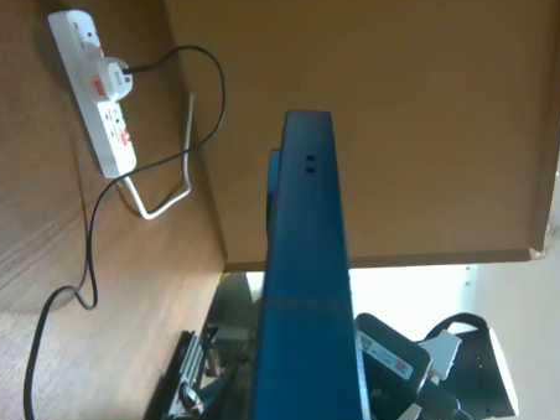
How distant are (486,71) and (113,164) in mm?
717

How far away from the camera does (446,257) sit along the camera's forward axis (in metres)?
0.988

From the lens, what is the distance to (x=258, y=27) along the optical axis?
0.819 meters

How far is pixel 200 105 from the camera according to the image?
3.006 ft

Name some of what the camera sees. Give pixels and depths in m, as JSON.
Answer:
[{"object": "white plug", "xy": [112, 79], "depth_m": 0.486}]

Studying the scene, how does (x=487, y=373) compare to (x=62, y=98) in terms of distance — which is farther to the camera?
(x=62, y=98)

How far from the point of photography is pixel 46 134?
454mm

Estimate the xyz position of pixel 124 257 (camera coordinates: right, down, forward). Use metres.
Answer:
(-0.221, 0.067, 0.583)

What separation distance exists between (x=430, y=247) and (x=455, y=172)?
0.201 metres

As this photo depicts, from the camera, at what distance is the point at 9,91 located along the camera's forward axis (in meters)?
0.408

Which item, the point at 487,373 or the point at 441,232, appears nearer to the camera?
the point at 487,373

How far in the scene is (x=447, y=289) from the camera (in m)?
2.730

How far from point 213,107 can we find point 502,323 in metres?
2.783

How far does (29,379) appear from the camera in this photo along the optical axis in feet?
1.290

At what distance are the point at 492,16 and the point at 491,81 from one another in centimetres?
12.0

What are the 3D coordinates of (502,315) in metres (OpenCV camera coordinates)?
(1.586, 0.751, 2.772)

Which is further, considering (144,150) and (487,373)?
(144,150)

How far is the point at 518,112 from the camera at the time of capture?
81.6cm
